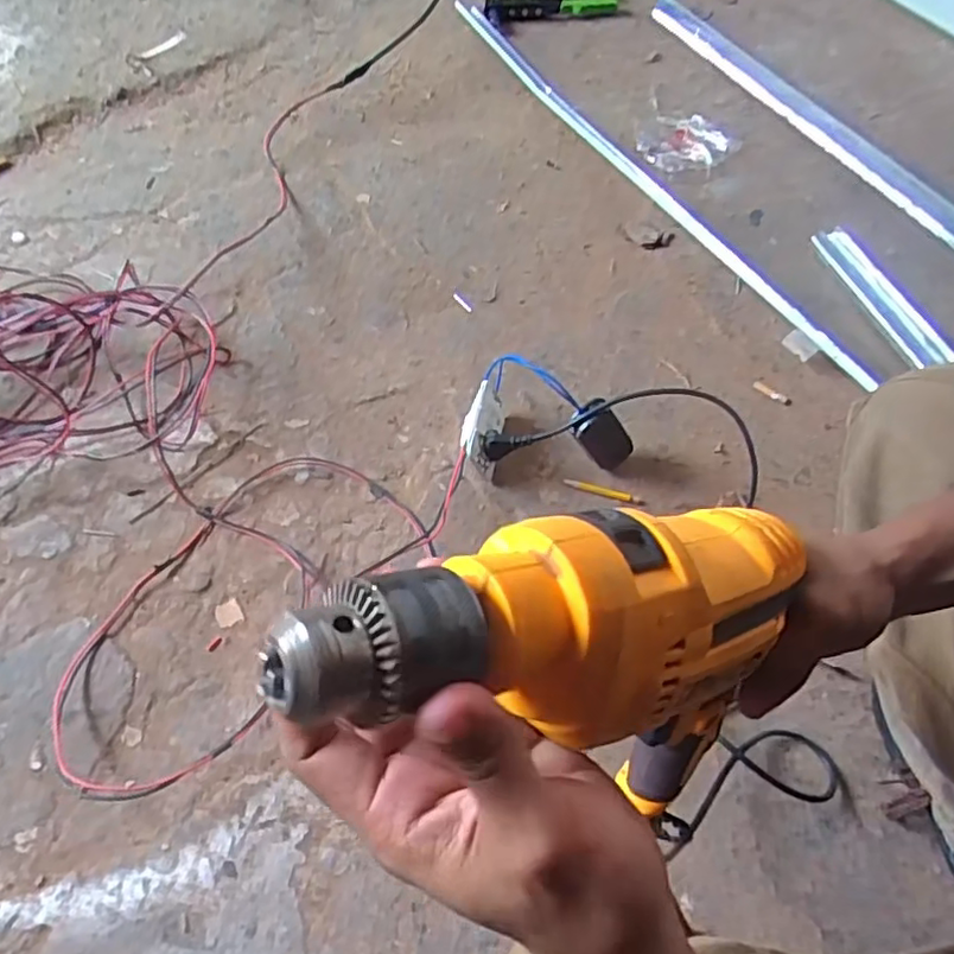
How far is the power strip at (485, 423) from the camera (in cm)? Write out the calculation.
Edges: (486, 379), (490, 480)
Actual span: about 11.7 cm
Span in pixels = sqrt((490 - 486)^2 + (480 - 379)^2) = 101 px
Focal length: about 720 px
Depth = focal length * actual span / span in pixels = 720 * 11.7 / 101 = 83.4 cm
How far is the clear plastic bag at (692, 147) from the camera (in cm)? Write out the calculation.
Edges: (635, 146), (736, 144)
Actual span: about 16.0 cm
Span in pixels = sqrt((736 - 635)^2 + (146 - 144)^2) = 101 px
Depth = focal length * actual span / span in pixels = 720 * 16.0 / 101 = 114.1 cm
